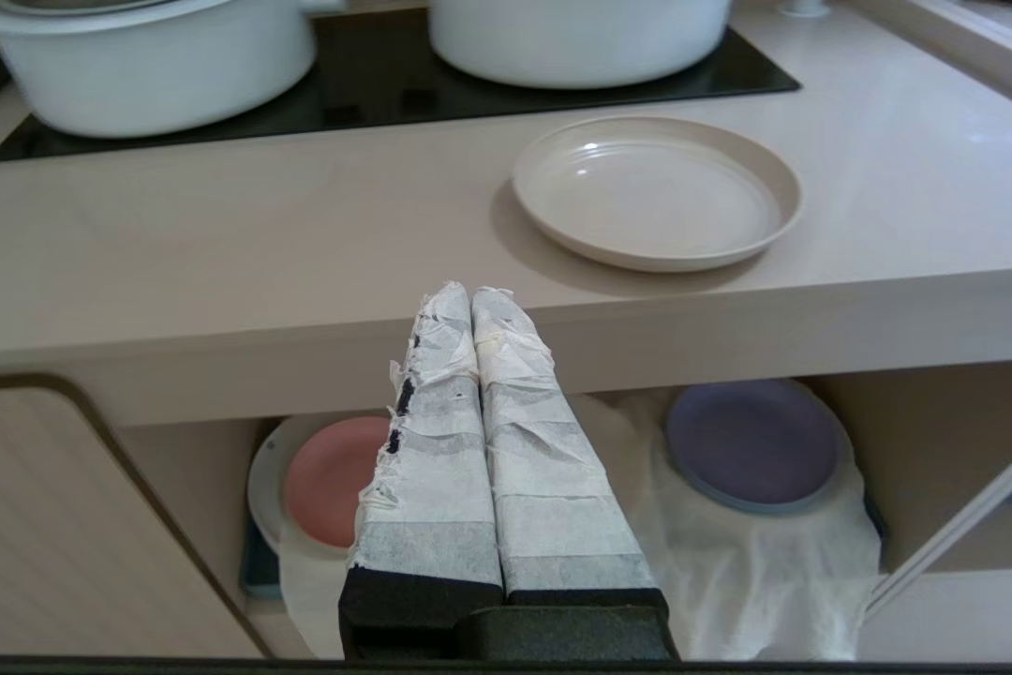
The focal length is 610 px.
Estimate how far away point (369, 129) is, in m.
0.590
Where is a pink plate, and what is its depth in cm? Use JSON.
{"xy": [334, 478], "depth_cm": 81.2}
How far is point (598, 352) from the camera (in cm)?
42.6
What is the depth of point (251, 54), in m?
0.587
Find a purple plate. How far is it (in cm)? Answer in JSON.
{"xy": [751, 441], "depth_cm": 78.8}
